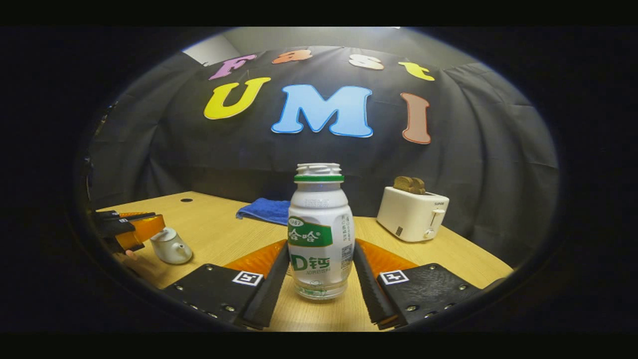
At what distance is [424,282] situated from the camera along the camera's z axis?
61mm

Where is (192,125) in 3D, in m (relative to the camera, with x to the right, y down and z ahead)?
(-0.594, -0.384, 0.552)

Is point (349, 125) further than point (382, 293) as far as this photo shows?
Yes

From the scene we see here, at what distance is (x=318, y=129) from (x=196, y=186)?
0.627 meters

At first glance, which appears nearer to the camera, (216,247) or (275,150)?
(216,247)

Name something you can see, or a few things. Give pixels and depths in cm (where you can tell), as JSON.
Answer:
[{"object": "white teapot", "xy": [171, 246]}, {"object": "green label", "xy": [319, 234], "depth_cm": 11.5}, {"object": "white toaster", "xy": [412, 214], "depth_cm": 34.0}]

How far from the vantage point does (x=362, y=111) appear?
49.5cm

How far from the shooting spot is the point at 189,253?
196mm

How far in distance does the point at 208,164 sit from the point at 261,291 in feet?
2.371

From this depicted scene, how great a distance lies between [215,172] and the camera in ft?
1.974

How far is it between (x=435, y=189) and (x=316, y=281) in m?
0.634

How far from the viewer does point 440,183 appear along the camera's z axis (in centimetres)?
51.5

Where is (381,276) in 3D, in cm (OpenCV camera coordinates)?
(3.7, 5.1, 7.6)

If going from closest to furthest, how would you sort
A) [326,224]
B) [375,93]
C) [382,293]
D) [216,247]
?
1. [382,293]
2. [326,224]
3. [216,247]
4. [375,93]

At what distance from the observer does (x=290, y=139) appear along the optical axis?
0.541 m

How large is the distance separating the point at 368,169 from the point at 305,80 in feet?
1.521

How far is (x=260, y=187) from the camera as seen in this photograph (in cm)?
59.9

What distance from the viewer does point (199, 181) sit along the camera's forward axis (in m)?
0.621
